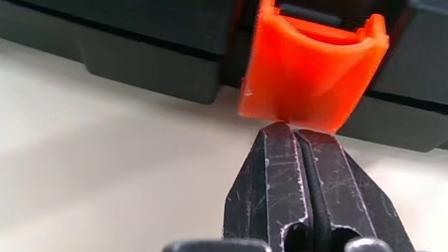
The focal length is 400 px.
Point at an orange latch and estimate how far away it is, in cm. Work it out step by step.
Pixel: (312, 74)
Opposite edges: (250, 50), (370, 79)
Span in pixels = √((370 − 250)² + (79 − 50)²) = 123 px
True span ≈ 2.6 cm
Distance = focal length × true span ÷ span in pixels = 400 × 2.6 ÷ 123 = 8.5 cm
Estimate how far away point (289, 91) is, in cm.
8.7
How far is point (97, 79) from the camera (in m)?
0.130
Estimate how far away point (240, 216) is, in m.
0.067
